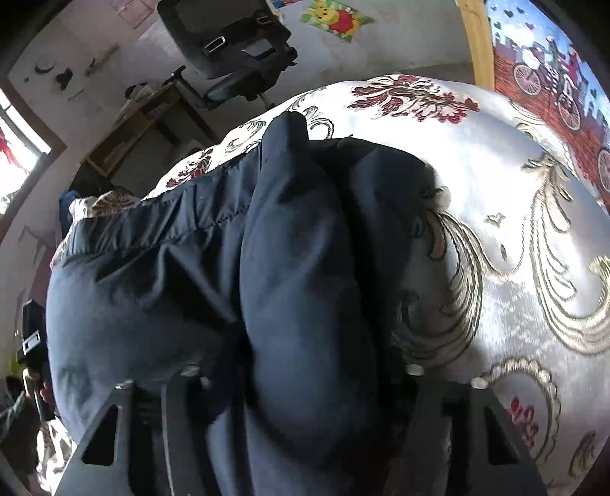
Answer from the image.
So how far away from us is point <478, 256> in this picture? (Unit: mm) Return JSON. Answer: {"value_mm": 93}
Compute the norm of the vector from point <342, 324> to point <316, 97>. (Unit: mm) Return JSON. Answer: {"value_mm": 295}
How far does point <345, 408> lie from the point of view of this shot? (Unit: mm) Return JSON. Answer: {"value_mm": 63}
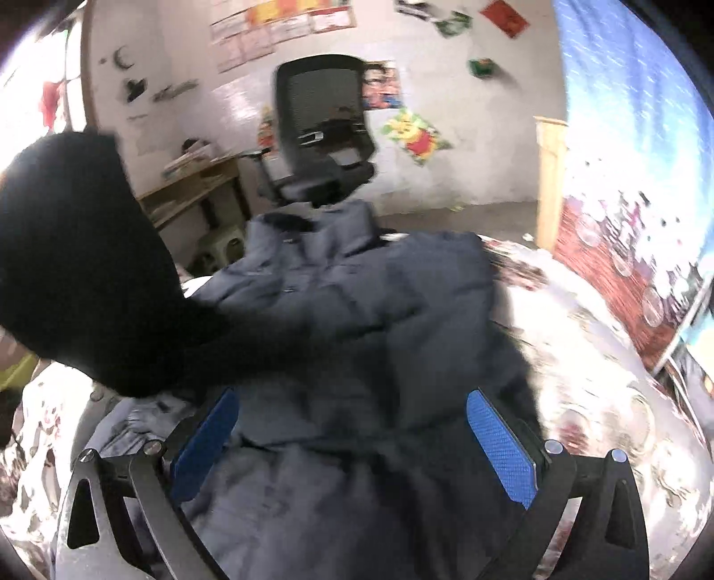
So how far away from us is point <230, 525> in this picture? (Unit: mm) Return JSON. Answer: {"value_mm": 152}
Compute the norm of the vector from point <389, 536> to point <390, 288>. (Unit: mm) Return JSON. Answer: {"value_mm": 239}
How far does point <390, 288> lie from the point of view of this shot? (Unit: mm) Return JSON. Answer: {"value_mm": 296}
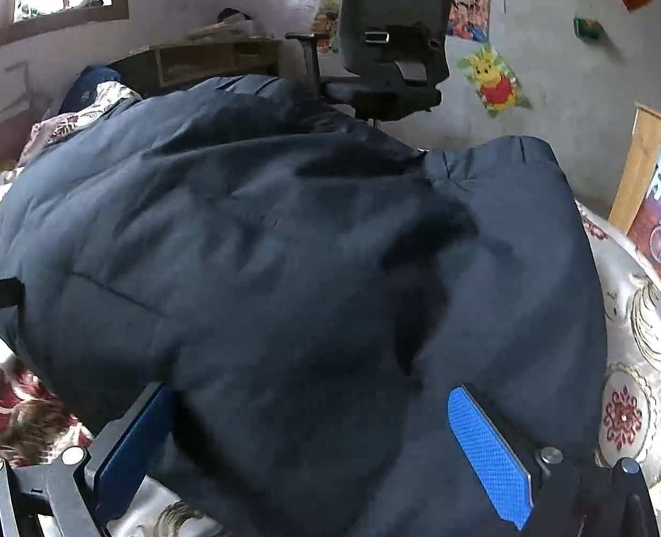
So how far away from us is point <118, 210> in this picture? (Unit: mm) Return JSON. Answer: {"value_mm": 128}
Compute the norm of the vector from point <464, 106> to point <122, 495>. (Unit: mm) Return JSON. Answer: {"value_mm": 1985}
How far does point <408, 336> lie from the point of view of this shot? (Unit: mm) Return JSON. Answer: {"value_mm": 119}
